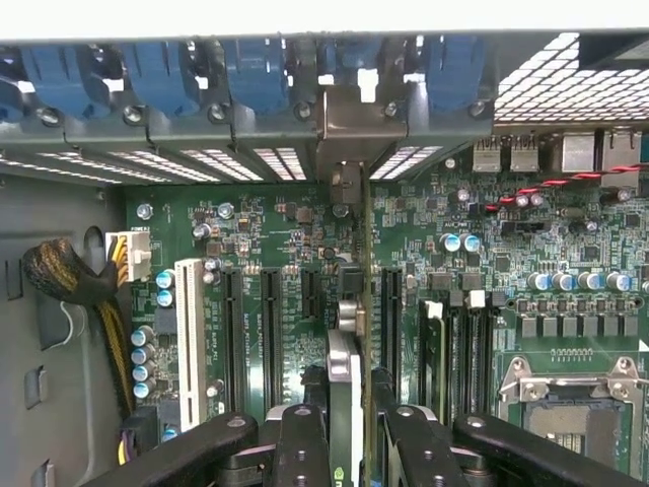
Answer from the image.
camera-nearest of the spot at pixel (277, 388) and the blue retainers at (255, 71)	the blue retainers at (255, 71)
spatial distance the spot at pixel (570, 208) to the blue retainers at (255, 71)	18.6 centimeters
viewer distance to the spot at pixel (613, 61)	7.3 centimeters
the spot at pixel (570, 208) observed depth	20.3 centimeters
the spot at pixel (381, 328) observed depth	20.6 centimeters
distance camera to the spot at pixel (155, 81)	8.2 centimeters
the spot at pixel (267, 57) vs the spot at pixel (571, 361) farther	the spot at pixel (571, 361)
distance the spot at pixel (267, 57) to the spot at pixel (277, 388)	17.1 centimeters
